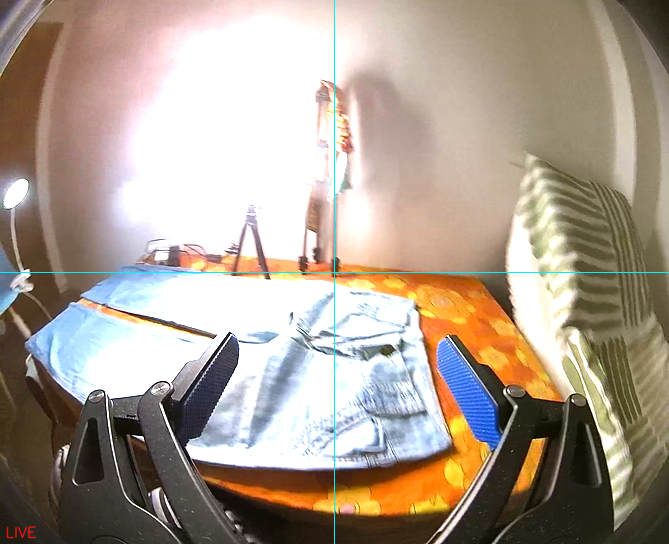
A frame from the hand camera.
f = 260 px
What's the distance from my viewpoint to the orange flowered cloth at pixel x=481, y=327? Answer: 19.0 inches
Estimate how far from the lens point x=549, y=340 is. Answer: 15.8 inches
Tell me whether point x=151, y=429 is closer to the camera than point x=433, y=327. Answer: yep
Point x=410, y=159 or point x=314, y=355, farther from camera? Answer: point x=410, y=159
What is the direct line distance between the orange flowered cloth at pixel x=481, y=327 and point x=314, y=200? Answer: 19.7 inches
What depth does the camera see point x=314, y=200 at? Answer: 25.2 inches
